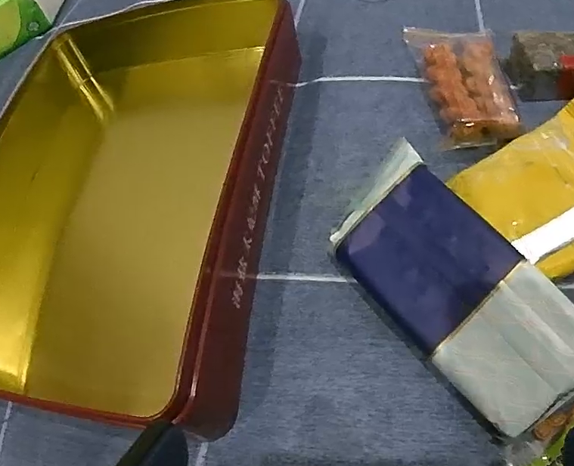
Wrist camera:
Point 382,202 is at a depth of 18.7 cm.
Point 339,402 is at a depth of 17.5 cm.
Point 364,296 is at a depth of 19.5 cm.
